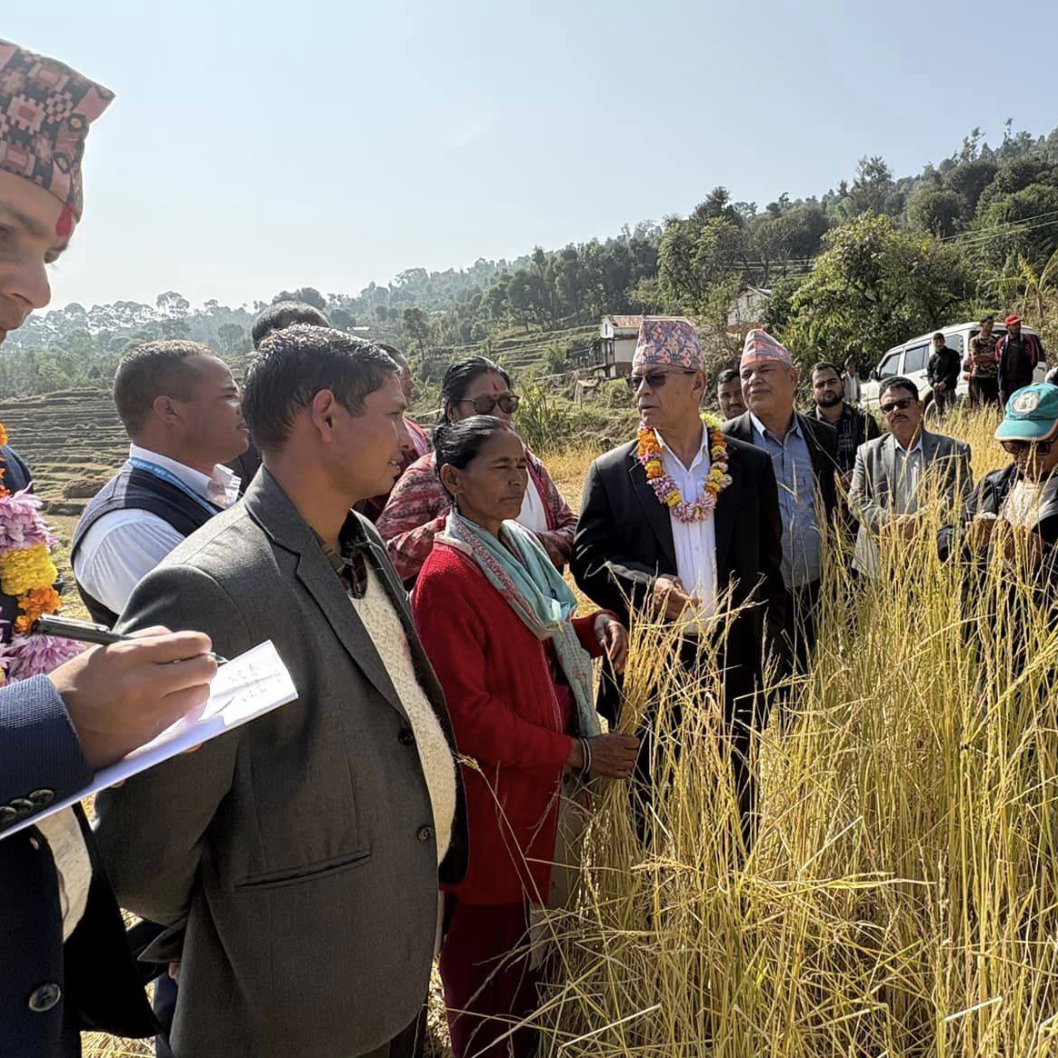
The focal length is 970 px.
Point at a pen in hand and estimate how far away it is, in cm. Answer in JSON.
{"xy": [90, 633], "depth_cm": 72.0}
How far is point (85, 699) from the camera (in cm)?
66.3
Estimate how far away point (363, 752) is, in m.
0.942
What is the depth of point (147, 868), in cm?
86.4
